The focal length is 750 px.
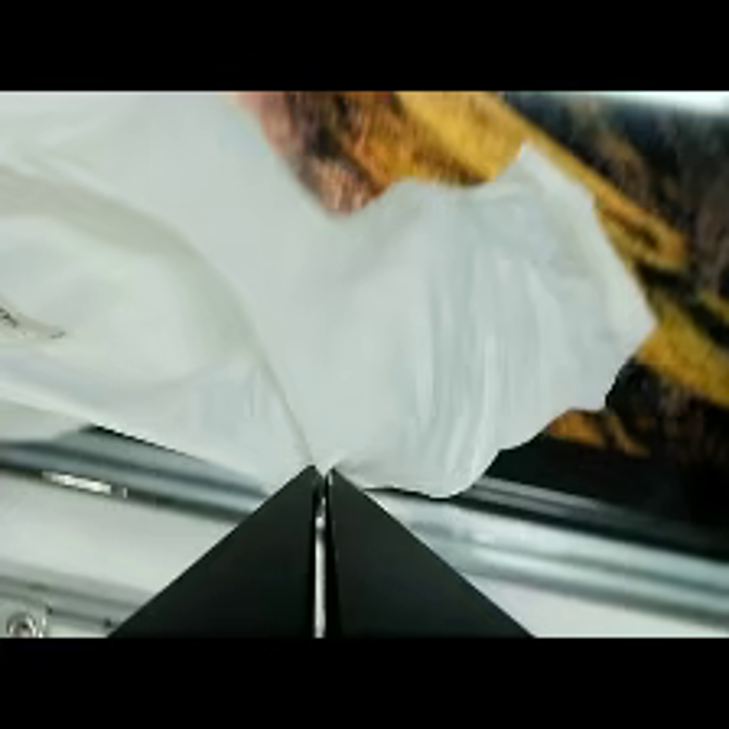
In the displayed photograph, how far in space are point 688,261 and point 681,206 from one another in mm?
33

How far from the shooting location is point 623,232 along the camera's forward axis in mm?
449

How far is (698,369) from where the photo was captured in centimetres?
46.5

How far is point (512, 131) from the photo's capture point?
44.5 cm

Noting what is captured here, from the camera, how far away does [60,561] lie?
0.518 m

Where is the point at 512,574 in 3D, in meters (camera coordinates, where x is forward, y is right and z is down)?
(0.497, 0.130, 0.116)

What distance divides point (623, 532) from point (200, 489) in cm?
27.8

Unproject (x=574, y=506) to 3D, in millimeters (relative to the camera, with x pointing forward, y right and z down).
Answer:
(486, 168, 68)

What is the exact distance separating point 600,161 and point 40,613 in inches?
18.48

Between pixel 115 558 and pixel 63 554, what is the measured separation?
35 mm

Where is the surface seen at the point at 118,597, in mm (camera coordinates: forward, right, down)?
(519, -137, 137)

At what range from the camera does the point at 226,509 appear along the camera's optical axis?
0.496 meters

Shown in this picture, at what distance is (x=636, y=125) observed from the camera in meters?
0.443

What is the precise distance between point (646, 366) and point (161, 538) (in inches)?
13.17

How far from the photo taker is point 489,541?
1.622ft

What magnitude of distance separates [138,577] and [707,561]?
1.239 ft

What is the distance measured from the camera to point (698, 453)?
0.474 meters

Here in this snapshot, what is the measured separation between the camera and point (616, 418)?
0.474m
